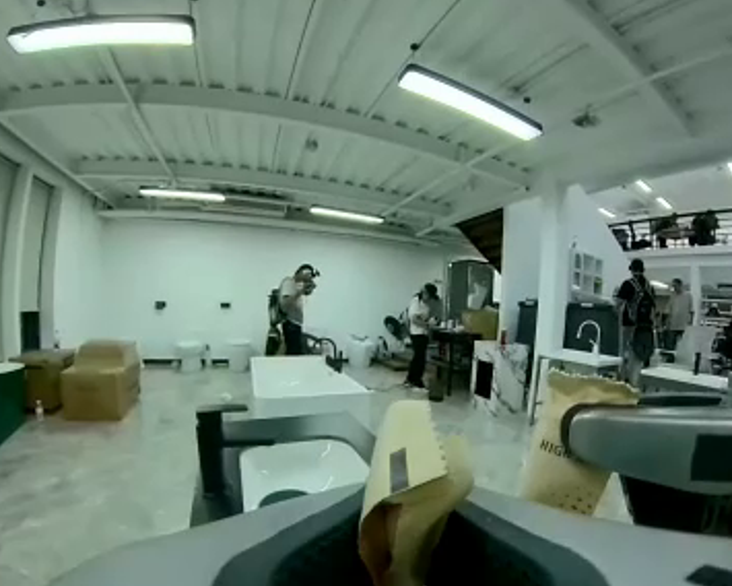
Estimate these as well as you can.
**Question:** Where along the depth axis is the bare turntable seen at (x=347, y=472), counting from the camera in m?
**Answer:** I don't see any bare turntable in this image.

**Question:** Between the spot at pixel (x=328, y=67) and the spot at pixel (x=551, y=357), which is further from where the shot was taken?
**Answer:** The spot at pixel (x=551, y=357)

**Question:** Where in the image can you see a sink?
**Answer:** (x=281, y=475)

